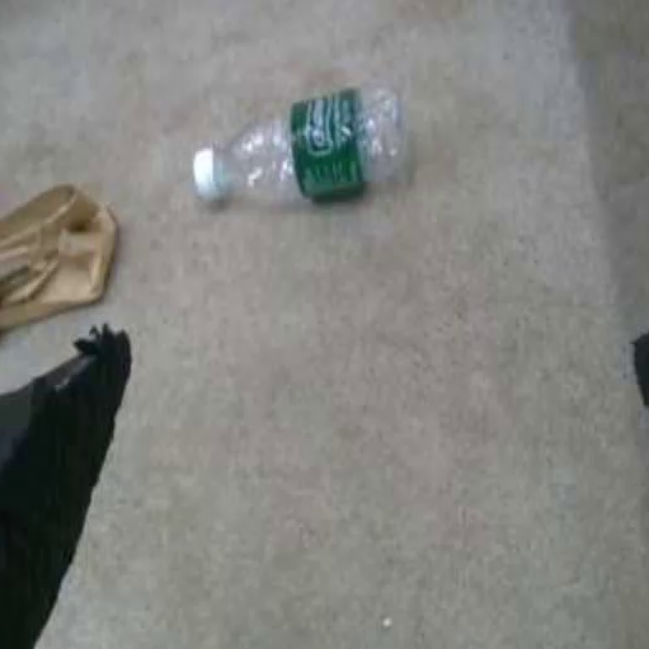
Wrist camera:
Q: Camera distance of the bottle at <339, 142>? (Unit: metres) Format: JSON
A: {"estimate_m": 0.493}
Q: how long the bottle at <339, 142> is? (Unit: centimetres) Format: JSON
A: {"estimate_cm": 18.3}
